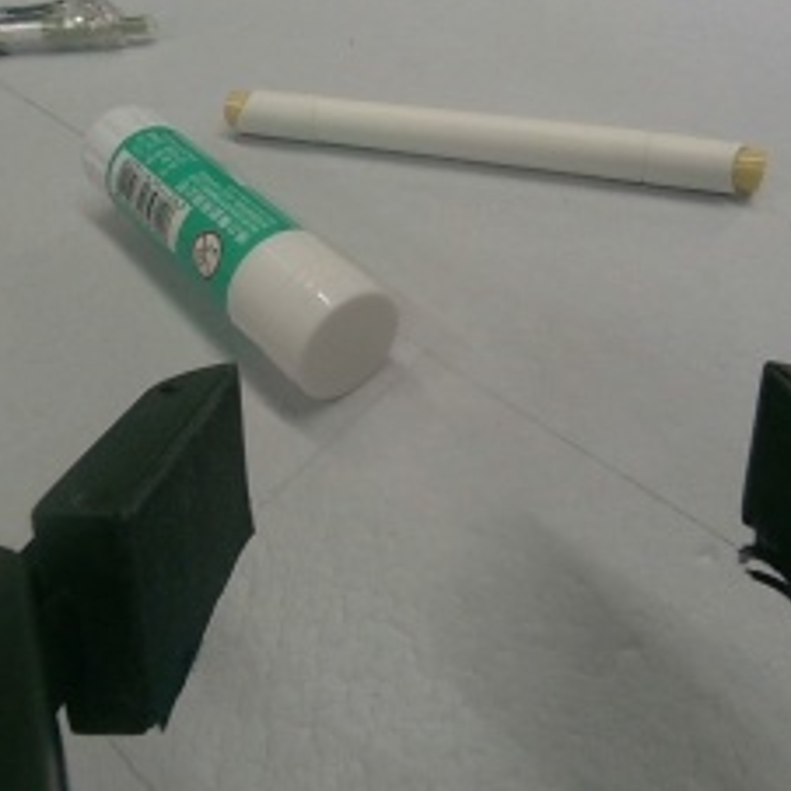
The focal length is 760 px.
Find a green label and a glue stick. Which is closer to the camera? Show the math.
Green label: pixel (176, 190), depth ≈ 16.9 cm
Glue stick: pixel (302, 302), depth ≈ 14.6 cm
Comparison: 14.6 < 16.9
Answer: glue stick
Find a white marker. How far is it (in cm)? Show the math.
Pixel: (659, 159)
Endpoints: (225, 105), (760, 171)
Span in the image = √((760 - 225)² + (171 - 105)²) = 539 px
Real span ≈ 14.4 cm
Distance from the camera = focal length × real span / span in the image = 760 × 14.4 / 539 = 20.3 cm
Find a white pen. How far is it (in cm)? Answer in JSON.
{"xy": [71, 22], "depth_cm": 25.8}
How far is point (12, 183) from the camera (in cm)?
21.6
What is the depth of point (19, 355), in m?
0.174
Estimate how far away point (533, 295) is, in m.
0.176
